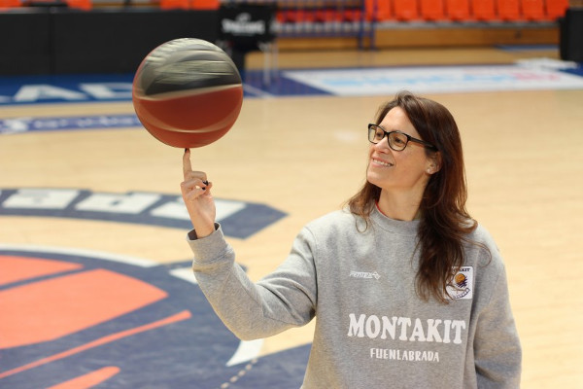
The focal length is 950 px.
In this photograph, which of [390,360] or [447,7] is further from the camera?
[447,7]

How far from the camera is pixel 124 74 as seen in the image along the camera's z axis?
13258 millimetres

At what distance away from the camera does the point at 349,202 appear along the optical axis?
8.51ft

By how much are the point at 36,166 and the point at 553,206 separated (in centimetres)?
425

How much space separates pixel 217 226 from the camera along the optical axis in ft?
7.64

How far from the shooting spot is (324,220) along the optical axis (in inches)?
99.8

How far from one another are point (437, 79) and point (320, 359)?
37.1 feet

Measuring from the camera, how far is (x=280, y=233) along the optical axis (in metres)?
6.25

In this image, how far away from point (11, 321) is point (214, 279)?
2835 mm

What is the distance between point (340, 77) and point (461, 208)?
1128 cm

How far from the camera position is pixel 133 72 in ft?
43.6

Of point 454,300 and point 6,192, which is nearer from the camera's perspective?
point 454,300

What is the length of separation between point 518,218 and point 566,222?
33cm

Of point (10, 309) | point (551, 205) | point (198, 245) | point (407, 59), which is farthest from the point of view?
point (407, 59)

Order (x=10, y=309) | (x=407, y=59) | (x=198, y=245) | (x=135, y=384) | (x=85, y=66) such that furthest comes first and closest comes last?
(x=407, y=59), (x=85, y=66), (x=10, y=309), (x=135, y=384), (x=198, y=245)

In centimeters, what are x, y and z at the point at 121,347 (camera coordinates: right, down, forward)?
(-81, 73, 449)

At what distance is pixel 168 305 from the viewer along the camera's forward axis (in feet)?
16.5

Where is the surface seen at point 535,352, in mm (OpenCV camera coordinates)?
(1168, 755, 4520)

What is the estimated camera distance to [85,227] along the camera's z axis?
20.8 feet

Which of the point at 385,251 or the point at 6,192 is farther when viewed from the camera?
the point at 6,192

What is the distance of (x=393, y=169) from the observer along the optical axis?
250 centimetres

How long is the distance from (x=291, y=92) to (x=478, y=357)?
9.85m

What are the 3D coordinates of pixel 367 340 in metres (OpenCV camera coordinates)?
(0.19, 0.37, 2.41)
